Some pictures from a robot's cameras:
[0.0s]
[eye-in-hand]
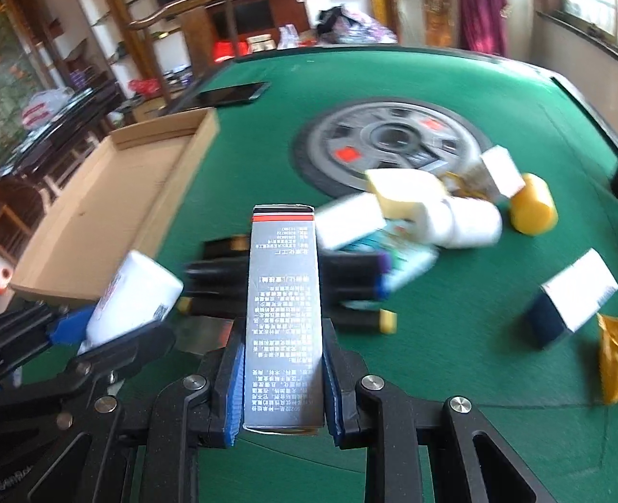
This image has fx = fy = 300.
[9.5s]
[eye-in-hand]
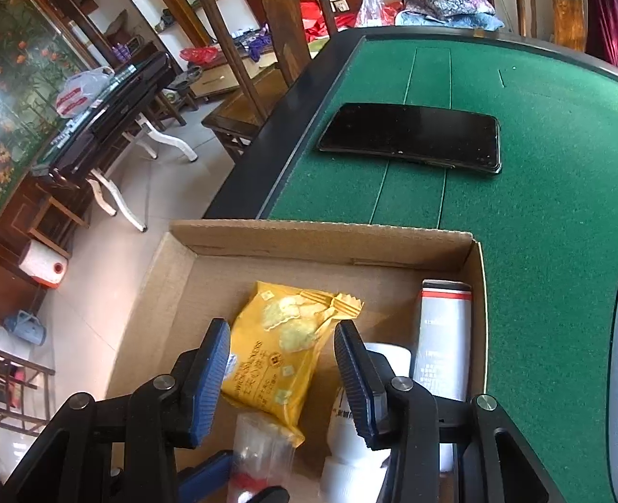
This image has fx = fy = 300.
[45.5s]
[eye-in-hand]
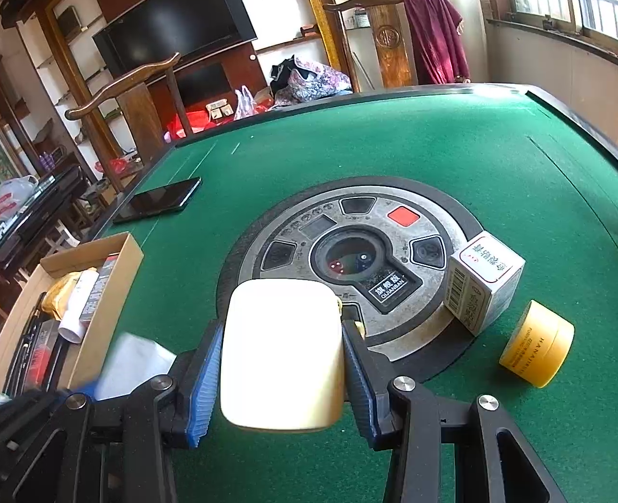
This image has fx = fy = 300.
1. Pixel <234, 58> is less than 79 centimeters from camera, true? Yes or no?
No.
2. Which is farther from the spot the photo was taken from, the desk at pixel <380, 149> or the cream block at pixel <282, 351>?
As for the desk at pixel <380, 149> and the cream block at pixel <282, 351>, the farther away is the desk.
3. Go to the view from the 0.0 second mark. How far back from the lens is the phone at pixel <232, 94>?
The distance between the camera and the phone at pixel <232, 94> comes out to 45.3 centimeters.
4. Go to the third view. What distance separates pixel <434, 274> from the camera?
Seen from the camera, pixel <434, 274> lies at a depth of 19.9 centimeters.
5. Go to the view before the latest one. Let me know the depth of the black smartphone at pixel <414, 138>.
The black smartphone at pixel <414, 138> has a depth from the camera of 22.3 centimeters.
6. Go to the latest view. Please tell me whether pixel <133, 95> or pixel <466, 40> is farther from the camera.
Measured from the camera, the farther of pixel <133, 95> and pixel <466, 40> is pixel <466, 40>.
